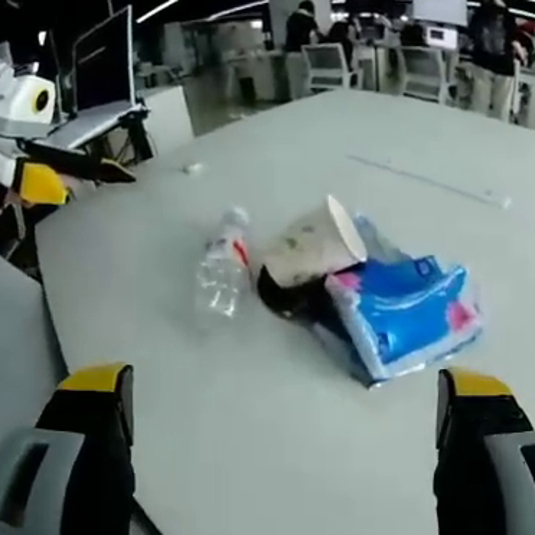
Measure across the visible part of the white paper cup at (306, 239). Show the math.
True size: about 5.5 cm
Endpoints: (297, 220), (324, 274)
Apparent size = sqrt((324 - 297)^2 + (274 - 220)^2) = 60 px
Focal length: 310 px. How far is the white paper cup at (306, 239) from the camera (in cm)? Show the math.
Distance from the camera = focal length * true size / apparent size = 310 * 5.5 / 60 = 28.4 cm
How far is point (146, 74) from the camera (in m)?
3.910
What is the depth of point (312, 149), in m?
0.619
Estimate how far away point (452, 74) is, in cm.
235.4
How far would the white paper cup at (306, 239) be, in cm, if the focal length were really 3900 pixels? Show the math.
Distance from the camera = focal length * true size / apparent size = 3900 * 5.5 / 60 = 357.5 cm
